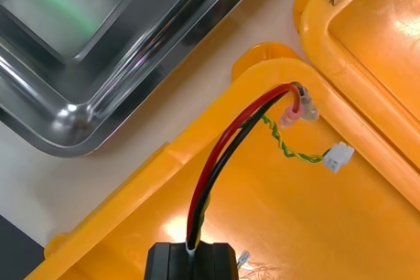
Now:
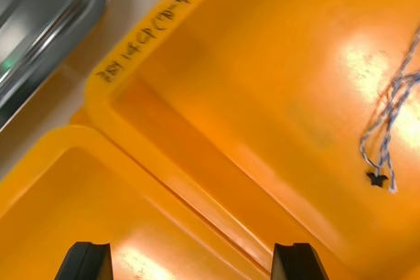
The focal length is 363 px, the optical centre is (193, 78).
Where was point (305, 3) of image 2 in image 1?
out of view
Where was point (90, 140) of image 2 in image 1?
[299, 76]
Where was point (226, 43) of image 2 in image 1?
out of view
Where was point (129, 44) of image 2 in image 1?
out of view
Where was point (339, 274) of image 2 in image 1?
out of view
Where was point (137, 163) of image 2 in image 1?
[350, 102]
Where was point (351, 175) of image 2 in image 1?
out of view
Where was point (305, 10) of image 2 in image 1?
out of view
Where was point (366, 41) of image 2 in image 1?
out of view
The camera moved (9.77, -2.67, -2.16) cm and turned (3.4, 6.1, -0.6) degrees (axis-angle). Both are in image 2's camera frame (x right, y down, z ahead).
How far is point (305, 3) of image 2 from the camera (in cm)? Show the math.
Same point in image 1: out of view, so can't triangulate
Depth: about 25.9 cm
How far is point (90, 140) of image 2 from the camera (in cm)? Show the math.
Same point in image 1: (299, 76)
Lens distortion: small
Corrected for the turn = (299, 76) rotated by (-3.4, -6.1, 0.6) degrees = (258, 98)
Parallax in x = 258 - 90 = 168 px
Pixels from centre = 258 - 193 = 65 px
Depth = (focal length * move right - pixels from centre * move ahead) / parallax = (363 * 9.77 - 65 * (-2.16)) / 168 = (3546.51 - (-140.4)) / 168 = 3686.91 / 168 = 21.9 cm
